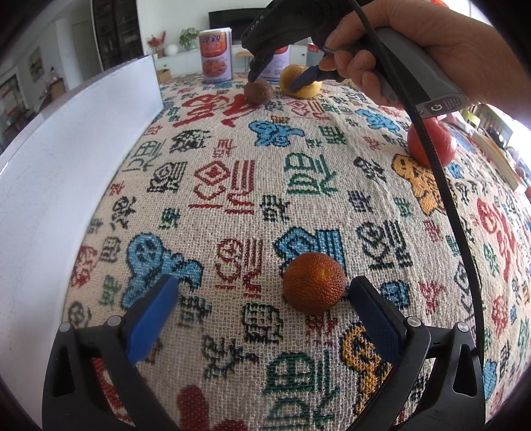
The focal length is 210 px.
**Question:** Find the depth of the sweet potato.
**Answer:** approximately 233 mm

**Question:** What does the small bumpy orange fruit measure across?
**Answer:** approximately 31 mm

